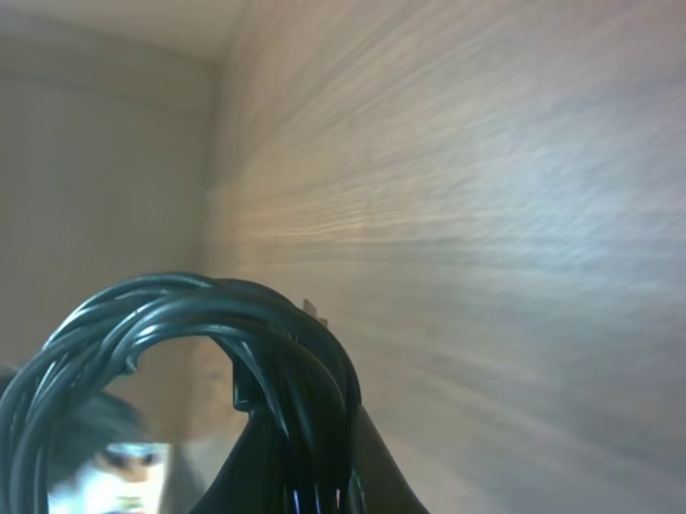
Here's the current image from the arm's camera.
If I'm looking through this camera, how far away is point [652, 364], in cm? Around 16.6 centimeters.
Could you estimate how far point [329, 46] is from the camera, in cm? I'd estimate 42.6 centimeters.
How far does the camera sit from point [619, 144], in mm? Its depth is about 182 millimeters.
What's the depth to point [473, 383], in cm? Depth: 23.9 centimeters.
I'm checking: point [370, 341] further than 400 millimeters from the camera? no
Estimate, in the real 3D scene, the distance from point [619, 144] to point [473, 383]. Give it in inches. It comes to 5.0 inches.
